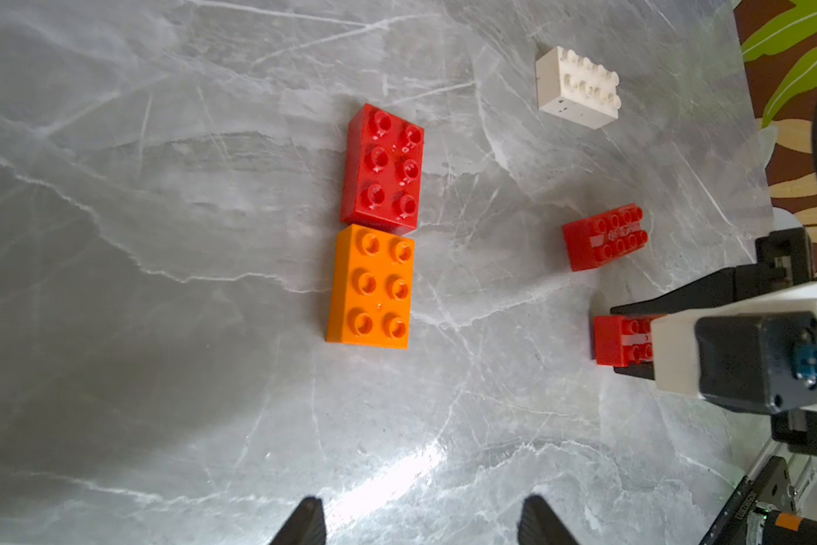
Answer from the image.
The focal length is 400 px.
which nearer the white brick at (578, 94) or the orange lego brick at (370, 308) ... orange lego brick
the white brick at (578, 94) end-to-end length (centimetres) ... 7
